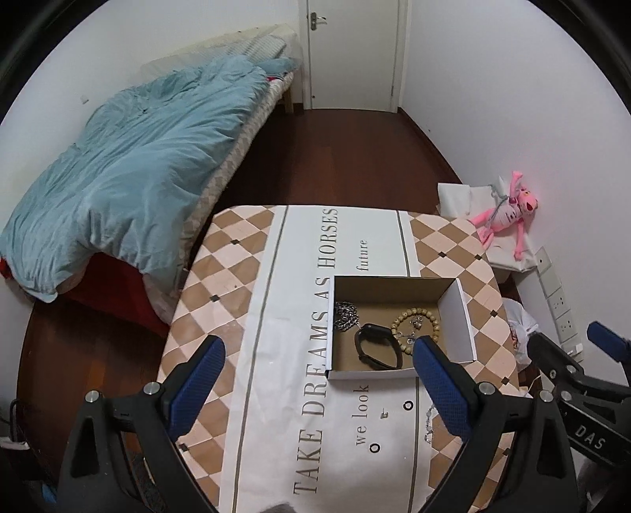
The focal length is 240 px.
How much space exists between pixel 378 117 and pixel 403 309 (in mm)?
2162

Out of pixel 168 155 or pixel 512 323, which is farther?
pixel 512 323

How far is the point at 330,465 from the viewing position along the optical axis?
225 millimetres

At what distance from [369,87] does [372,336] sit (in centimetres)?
238.6

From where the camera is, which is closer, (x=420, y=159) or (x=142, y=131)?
(x=142, y=131)

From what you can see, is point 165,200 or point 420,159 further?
point 420,159

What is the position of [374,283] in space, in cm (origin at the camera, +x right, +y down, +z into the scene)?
(7.6, 2.1, 31.3)

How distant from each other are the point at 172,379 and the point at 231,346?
267 millimetres

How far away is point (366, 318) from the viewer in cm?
34.1

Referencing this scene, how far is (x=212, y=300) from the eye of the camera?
1.185ft

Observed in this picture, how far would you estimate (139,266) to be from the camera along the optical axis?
34.9 cm

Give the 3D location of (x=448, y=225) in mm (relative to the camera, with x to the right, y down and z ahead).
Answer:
(277, -90, 451)

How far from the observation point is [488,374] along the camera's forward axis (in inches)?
10.83

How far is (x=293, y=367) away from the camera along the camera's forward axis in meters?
0.304

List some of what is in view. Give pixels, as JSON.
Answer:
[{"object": "coiled silver chain", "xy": [346, 316]}, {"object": "black band", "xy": [377, 347]}]

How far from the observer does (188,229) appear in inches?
19.07

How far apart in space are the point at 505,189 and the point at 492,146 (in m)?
0.251

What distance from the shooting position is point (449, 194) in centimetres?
89.3
